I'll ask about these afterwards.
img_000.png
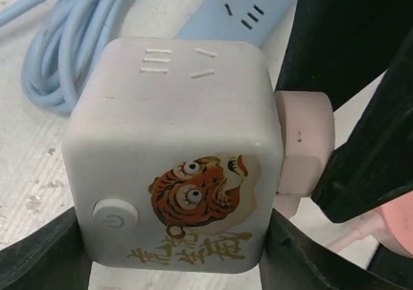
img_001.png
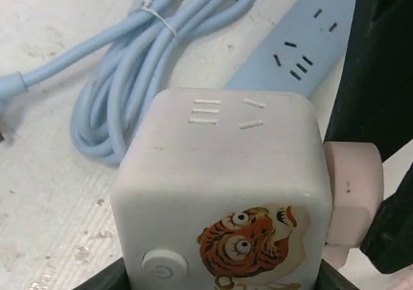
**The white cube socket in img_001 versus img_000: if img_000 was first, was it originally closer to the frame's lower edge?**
No

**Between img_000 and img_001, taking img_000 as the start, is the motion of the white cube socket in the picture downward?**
Yes

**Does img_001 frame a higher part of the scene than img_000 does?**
Yes

